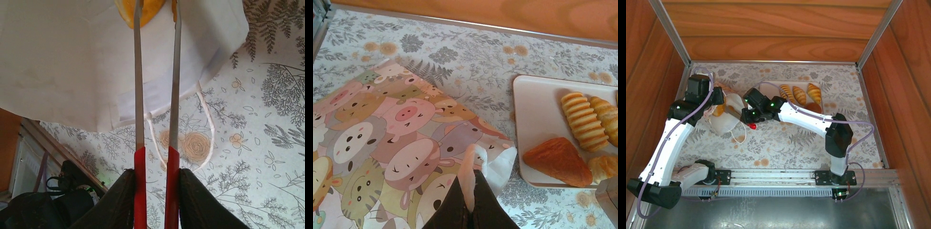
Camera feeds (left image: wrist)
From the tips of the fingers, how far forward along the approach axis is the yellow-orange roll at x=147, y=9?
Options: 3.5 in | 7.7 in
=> 7.7 in
